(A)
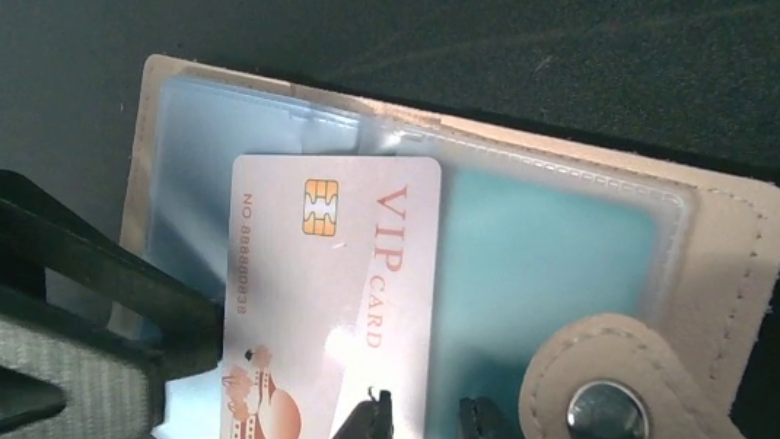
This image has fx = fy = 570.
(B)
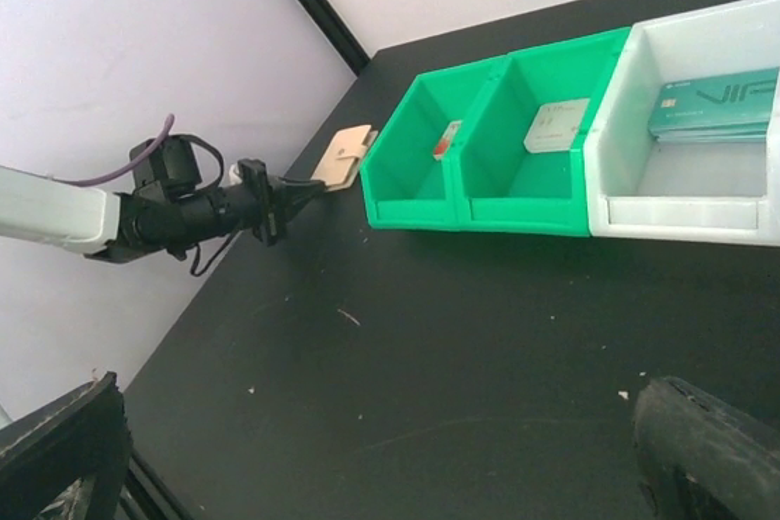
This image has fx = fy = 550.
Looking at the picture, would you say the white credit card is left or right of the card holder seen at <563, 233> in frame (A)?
Left

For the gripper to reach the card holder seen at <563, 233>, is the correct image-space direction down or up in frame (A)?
Up

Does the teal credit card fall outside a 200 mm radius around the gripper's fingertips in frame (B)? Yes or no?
Yes

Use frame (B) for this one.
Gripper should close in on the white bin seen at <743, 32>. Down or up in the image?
Up

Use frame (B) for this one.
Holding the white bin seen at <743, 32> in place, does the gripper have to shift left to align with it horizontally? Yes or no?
No

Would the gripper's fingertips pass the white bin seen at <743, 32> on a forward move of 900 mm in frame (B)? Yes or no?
Yes

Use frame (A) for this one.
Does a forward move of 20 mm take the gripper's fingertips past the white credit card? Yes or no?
No

